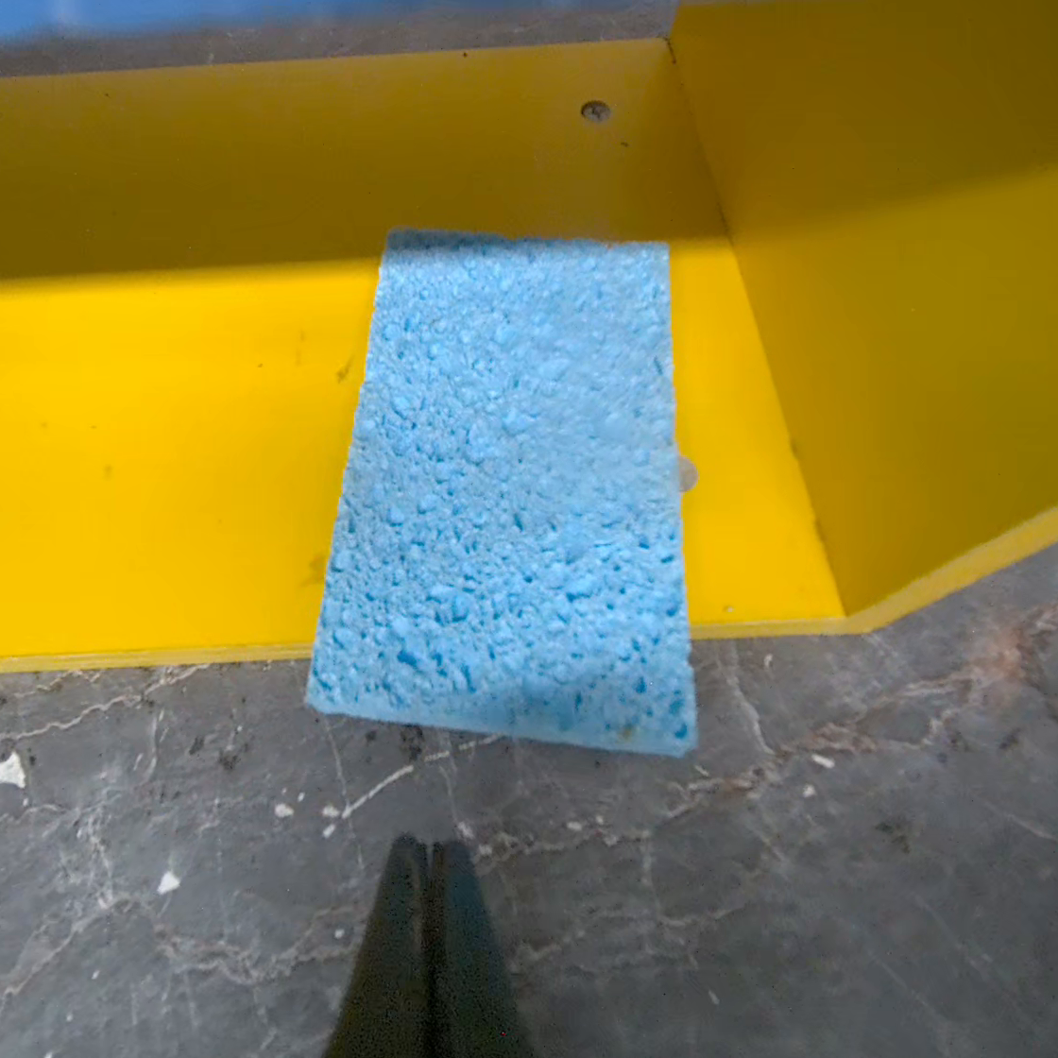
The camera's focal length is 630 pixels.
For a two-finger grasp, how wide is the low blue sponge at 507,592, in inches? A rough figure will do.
3

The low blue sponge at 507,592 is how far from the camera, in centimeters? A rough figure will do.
13

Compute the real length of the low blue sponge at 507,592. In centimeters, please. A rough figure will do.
12

